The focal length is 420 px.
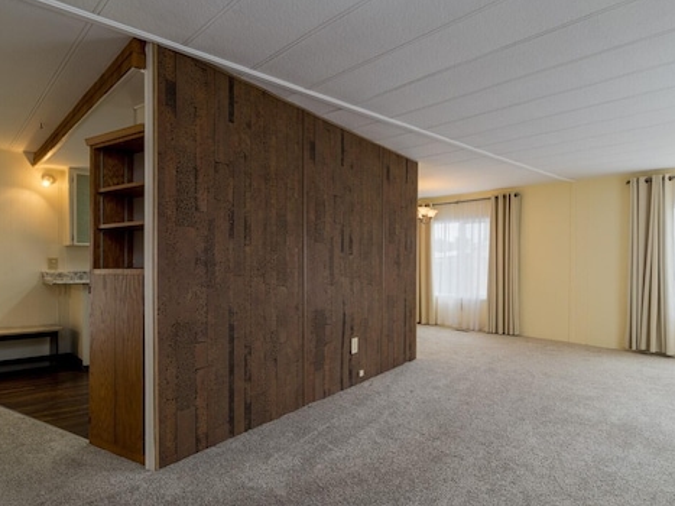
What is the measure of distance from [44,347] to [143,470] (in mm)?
3620

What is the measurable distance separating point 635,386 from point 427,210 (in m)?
3.89

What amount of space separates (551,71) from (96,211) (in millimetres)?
3033

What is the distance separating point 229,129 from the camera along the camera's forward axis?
2.78m

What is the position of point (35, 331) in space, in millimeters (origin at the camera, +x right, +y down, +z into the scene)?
(-3258, 864, 4771)

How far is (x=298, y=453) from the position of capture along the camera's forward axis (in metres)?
2.52

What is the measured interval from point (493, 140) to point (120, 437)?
3848 millimetres

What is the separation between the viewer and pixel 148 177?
242 centimetres

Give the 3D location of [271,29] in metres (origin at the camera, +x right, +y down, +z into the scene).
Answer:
(-0.33, -1.14, 2.20)

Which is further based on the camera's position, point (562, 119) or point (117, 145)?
point (562, 119)

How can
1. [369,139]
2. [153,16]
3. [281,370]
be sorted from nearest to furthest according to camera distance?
[153,16], [281,370], [369,139]

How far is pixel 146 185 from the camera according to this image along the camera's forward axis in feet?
7.98

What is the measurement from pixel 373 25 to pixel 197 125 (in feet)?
3.91

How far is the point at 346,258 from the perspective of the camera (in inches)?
151

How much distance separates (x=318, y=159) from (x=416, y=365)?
2578mm

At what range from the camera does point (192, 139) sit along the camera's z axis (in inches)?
102

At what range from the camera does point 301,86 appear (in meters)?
2.91

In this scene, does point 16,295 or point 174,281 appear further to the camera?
point 16,295

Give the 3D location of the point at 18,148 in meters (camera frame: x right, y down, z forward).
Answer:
(-3.49, -1.15, 4.92)

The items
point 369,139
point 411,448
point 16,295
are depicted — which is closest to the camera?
point 411,448

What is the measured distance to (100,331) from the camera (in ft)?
9.06

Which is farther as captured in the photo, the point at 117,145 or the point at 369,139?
the point at 369,139

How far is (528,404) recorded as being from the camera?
3299 mm
